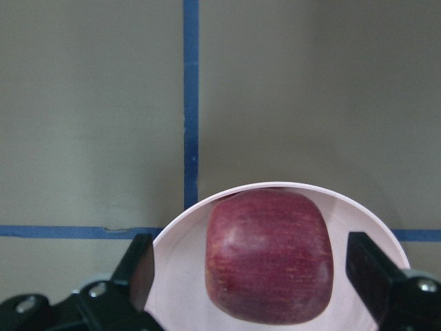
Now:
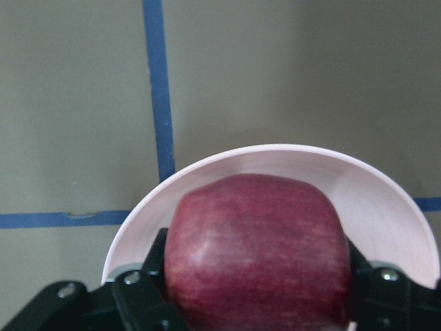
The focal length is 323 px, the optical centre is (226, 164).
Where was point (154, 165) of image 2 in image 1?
[180, 191]
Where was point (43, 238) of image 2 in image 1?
[81, 248]
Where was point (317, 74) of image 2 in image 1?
[317, 126]
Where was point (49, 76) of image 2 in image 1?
[102, 117]
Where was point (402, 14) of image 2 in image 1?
[385, 83]
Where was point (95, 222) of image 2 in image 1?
[126, 236]
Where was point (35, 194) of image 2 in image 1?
[79, 210]
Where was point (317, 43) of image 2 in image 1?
[318, 102]
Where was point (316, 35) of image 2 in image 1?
[317, 96]
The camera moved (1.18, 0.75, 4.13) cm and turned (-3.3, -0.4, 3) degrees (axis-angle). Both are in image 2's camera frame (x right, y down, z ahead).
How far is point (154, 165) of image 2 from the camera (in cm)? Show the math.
Match in image 1: (180, 191)
Lens distortion: small
Corrected for the turn = (180, 191) rotated by (3.3, 0.4, -3) degrees = (183, 175)
Parallax in x = 183 - 154 = 29 px
Pixels from centre = 183 - 226 = -43 px
Depth = (focal length × move right - pixels from centre × move ahead) / parallax = (323 × 1.18 - (-43) × 4.13) / 29 = (381.14 - (-177.59)) / 29 = 558.73 / 29 = 19.3 cm
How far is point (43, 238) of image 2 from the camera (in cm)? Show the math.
Match in image 1: (81, 248)
Lens distortion: small
Corrected for the turn = (81, 248) rotated by (3.3, 0.4, -3) degrees = (90, 235)
Parallax in x = 90 - 43 = 47 px
Pixels from centre = 90 - 226 = -136 px
Depth = (focal length × move right - pixels from centre × move ahead) / parallax = (323 × 1.18 - (-136) × 4.13) / 47 = (381.14 - (-561.68)) / 47 = 942.82 / 47 = 20.1 cm
